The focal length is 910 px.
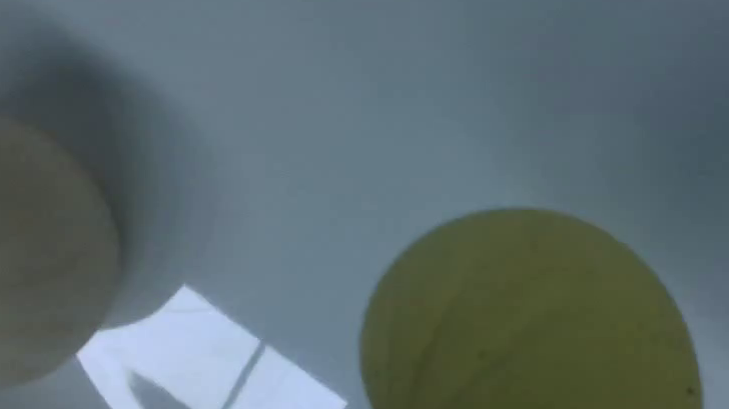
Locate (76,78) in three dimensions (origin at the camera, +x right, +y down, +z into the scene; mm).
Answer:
(-63, -27, 209)

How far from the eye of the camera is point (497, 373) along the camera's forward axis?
100mm

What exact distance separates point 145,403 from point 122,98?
0.07 metres

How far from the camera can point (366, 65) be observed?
187 mm

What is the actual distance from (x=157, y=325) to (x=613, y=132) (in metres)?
0.11

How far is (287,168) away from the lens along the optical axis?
0.646ft

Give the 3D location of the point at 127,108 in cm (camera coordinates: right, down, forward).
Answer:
(-5.1, -2.1, 20.6)

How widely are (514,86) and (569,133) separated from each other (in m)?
0.01

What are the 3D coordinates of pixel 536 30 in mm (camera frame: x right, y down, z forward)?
(33, -34, 176)

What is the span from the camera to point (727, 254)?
17.3 centimetres

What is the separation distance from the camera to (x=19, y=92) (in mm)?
215

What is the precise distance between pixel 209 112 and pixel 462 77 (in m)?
0.06

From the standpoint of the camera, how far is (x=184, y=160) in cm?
20.4

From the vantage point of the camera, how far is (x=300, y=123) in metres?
0.19

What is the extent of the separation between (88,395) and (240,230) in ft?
0.20

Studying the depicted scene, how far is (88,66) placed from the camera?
20.8cm

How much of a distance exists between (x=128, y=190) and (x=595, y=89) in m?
0.11

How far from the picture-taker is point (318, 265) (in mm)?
199
